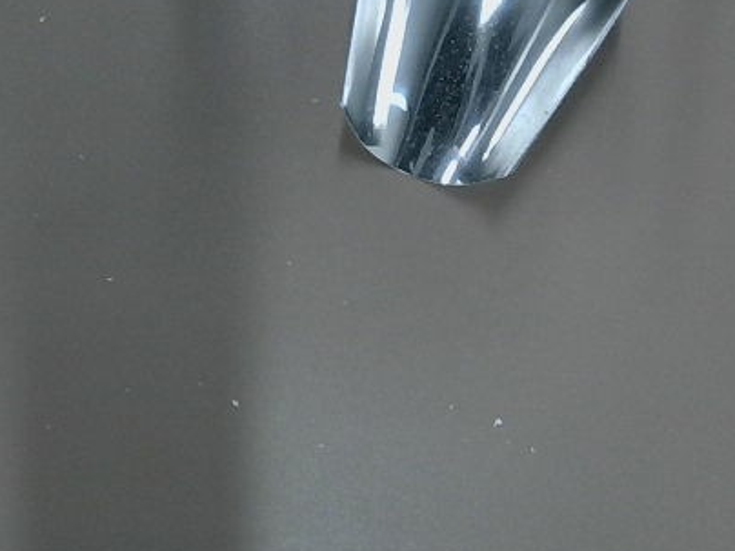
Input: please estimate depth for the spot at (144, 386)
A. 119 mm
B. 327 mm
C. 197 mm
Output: B
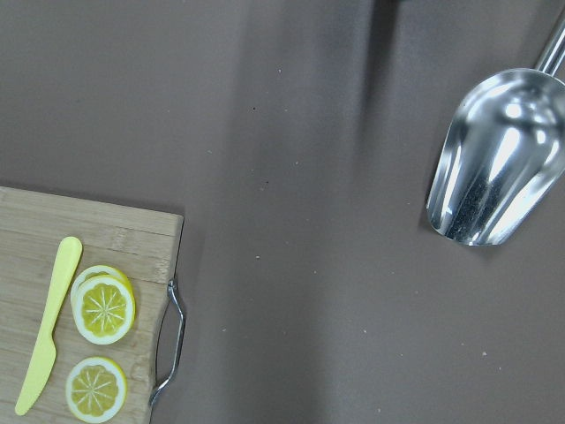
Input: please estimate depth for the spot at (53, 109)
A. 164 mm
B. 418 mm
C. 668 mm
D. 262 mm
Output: B
